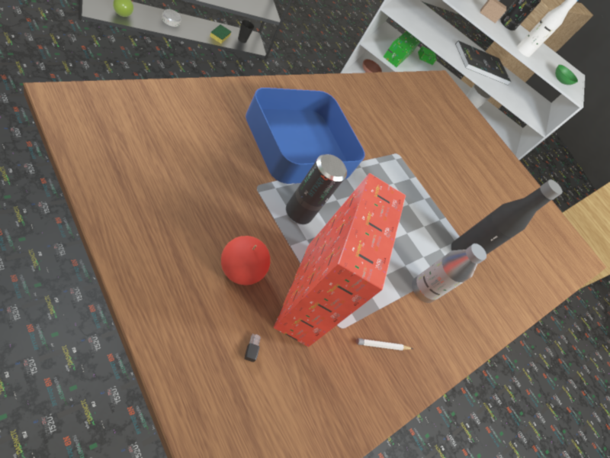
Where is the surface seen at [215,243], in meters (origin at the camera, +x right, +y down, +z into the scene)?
(-0.138, 0.022, 0.680)

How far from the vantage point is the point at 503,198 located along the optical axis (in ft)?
3.629

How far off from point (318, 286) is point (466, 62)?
4.918 feet

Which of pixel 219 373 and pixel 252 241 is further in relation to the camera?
pixel 252 241

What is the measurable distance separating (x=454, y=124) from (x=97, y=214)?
944mm

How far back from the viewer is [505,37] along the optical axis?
5.268 feet

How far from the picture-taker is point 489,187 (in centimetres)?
110.6

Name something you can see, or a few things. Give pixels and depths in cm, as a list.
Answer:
- can (316, 188): 69.4 cm
- pencil (381, 344): 69.9 cm
- plug (252, 348): 60.1 cm
- bin (300, 132): 90.1 cm

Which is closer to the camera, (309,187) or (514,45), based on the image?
(309,187)

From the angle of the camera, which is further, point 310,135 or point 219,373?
point 310,135

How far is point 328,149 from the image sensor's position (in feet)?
2.984

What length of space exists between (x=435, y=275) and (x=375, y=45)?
136.2 centimetres

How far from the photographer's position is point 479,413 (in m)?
1.640

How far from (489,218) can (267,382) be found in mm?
515

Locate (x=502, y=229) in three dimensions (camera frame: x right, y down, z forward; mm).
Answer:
(363, 1, 810)

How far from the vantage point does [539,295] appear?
956 mm

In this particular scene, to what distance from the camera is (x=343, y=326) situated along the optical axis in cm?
69.6

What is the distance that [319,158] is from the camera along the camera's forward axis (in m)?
0.683
